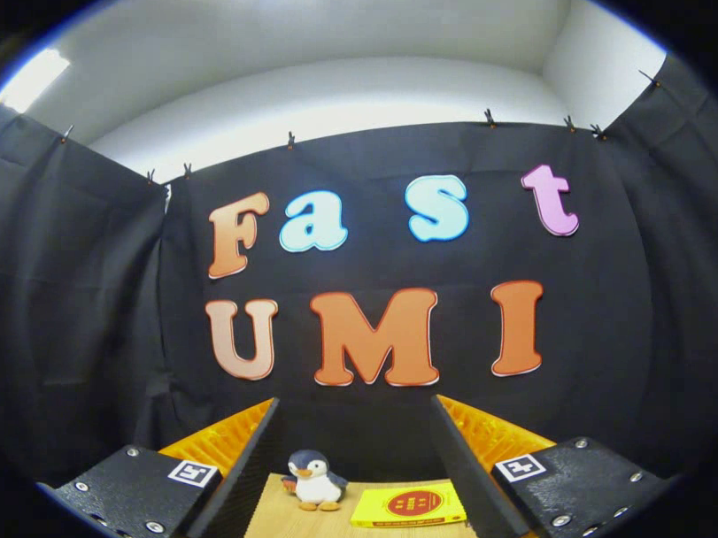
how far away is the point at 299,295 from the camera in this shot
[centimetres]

89.4

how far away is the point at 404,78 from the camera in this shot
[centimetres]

122.2

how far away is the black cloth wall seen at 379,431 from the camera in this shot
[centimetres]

71.7

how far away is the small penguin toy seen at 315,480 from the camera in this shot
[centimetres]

51.1

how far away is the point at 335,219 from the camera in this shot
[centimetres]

93.5

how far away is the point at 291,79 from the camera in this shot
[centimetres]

140.0

